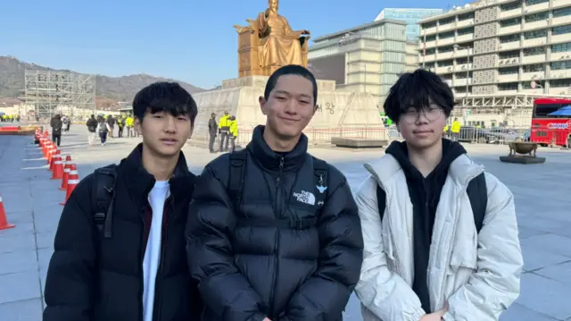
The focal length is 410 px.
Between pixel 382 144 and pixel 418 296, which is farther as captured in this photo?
pixel 382 144

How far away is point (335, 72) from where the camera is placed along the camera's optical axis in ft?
256

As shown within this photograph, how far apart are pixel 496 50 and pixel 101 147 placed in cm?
5729

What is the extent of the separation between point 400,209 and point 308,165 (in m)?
0.47

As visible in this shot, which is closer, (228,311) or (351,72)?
(228,311)

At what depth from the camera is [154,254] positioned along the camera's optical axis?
1894 mm

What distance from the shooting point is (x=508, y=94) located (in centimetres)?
5350

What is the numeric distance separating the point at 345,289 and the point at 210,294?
0.59m

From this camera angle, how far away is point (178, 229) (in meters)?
1.92

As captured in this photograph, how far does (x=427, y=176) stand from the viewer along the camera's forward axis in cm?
200

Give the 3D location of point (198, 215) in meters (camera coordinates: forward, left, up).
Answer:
(1.78, 0.37, -0.24)

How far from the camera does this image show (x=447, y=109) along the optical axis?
2.03 metres

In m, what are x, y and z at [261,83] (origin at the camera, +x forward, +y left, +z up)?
(19.47, 1.11, 3.60)

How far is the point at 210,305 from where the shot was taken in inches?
67.9

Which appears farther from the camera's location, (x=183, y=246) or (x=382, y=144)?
(x=382, y=144)

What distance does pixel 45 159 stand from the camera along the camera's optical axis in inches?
566

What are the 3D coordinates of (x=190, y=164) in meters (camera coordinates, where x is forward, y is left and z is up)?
(12.06, 2.76, -0.10)

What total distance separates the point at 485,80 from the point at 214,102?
51.6m

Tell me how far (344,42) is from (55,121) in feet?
216

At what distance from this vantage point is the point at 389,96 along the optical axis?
2092 mm

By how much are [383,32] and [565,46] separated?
28.4m

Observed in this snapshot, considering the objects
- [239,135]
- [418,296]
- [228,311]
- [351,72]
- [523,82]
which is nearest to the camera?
[228,311]

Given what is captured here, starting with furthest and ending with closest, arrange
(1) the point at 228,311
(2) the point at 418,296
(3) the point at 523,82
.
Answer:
(3) the point at 523,82 > (2) the point at 418,296 > (1) the point at 228,311
